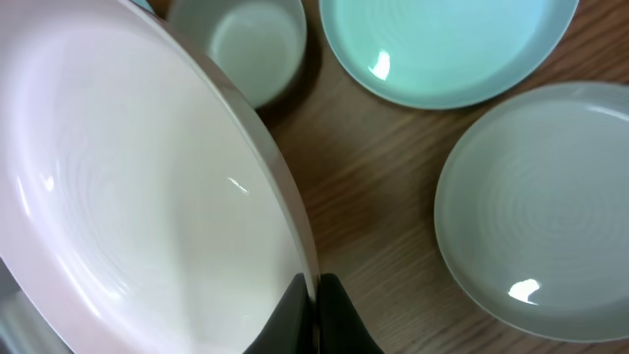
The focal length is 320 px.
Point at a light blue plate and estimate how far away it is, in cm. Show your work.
Location: (437, 54)
Edges: (335, 54), (548, 54)
Apparent size = 548 − 335 = 213 px
Actual size ≈ 15.8 cm
Depth = focal length × actual size / apparent size = 320 × 15.8 / 213 = 23.7 cm
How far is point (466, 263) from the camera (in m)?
0.259
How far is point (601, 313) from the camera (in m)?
0.239
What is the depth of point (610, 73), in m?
0.231
